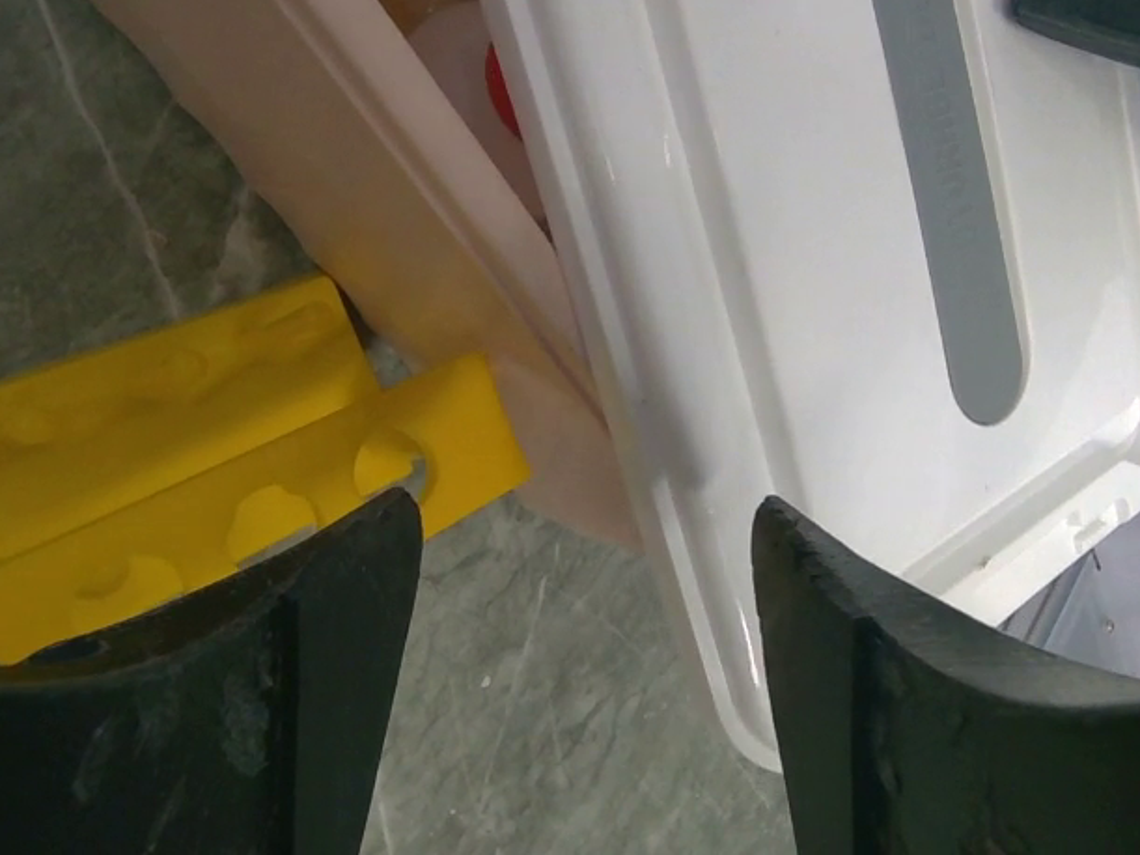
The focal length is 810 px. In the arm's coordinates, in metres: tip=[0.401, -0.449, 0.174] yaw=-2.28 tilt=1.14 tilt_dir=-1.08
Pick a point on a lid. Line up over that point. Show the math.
Lid: pixel (859, 238)
Spot straight below the gripper: (307, 505)
Error right in the picture ≈ 0.061 m
Error up in the picture ≈ 0.061 m
Picture right, in the arm's axes = (cos(yaw), sin(yaw)) = (cos(-2.28), sin(-2.28)) = (-0.651, -0.759)
Picture up, in the arm's axes = (-sin(yaw), cos(yaw)) = (0.759, -0.651)
Move = error right · picture right + error up · picture up = 0.061 · (-0.651, -0.759) + 0.061 · (0.759, -0.651) = (0.007, -0.086) m
New position = tip + move = (0.401, -0.449) + (0.007, -0.086) = (0.408, -0.535) m
Distance to move = √(0.007² + (-0.086)²) = 0.086 m
Lined up before the move (within 0.02 m)? 0.086 ≥ 0.02, so no
